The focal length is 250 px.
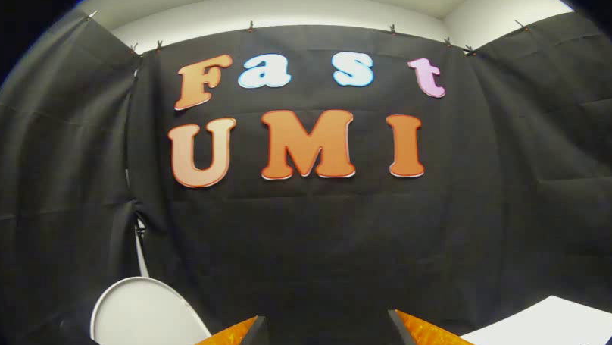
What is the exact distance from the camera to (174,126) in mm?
1163

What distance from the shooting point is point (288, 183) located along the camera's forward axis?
110.5cm

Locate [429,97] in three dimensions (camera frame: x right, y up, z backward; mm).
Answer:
(671, 523, -1235)

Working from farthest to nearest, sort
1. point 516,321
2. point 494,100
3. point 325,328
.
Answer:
point 494,100, point 325,328, point 516,321

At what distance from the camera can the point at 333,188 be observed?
110.1 cm

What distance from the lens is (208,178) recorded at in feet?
3.680

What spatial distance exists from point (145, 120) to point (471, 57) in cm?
220.2

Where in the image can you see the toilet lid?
(145, 319)

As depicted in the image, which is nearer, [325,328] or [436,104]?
[325,328]

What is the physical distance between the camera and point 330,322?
1.034m

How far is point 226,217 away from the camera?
1.104 metres

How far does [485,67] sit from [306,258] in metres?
1.859

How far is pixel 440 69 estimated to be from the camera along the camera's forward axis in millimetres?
1315

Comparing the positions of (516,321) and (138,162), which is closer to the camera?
(516,321)

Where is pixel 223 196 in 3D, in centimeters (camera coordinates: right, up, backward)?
(-38.8, -11.7, -111.3)

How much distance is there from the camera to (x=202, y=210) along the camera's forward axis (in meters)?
1.116

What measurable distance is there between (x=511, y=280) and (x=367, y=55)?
1695 mm

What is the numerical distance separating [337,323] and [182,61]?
6.353 ft
